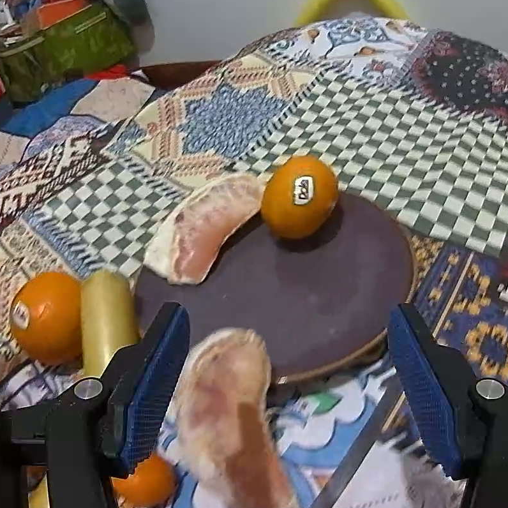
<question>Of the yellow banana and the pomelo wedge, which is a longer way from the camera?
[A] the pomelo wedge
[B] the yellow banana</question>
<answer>A</answer>
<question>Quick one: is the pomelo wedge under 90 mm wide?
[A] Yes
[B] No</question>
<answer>A</answer>
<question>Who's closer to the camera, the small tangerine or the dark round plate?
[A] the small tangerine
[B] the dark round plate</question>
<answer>A</answer>
